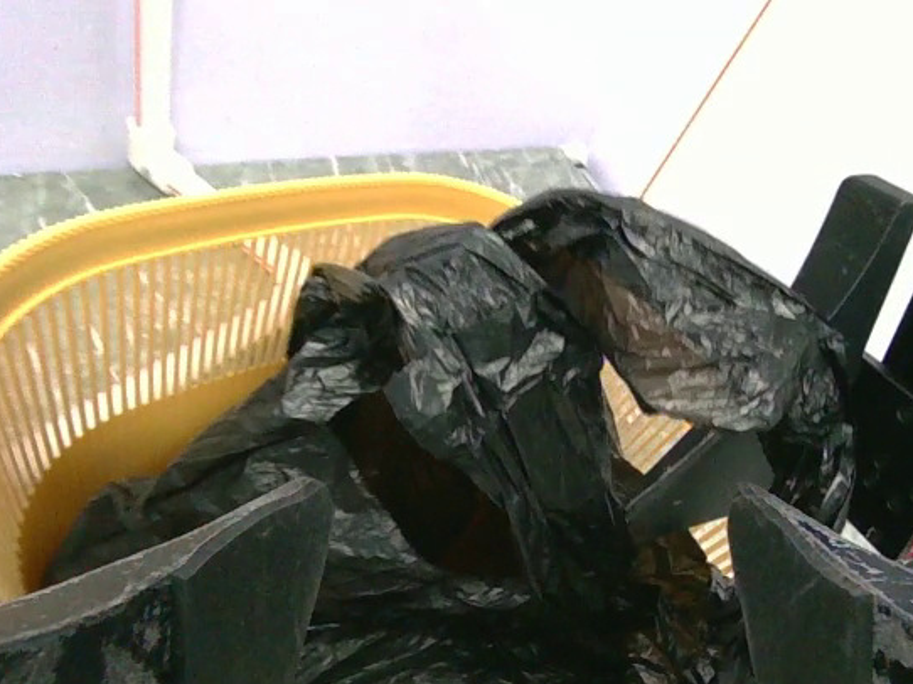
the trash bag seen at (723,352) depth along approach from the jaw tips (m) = 0.029
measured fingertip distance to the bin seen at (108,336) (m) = 0.191
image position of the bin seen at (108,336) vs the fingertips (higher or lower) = higher
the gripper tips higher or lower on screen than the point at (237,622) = higher
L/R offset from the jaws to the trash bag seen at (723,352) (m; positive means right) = 0.042
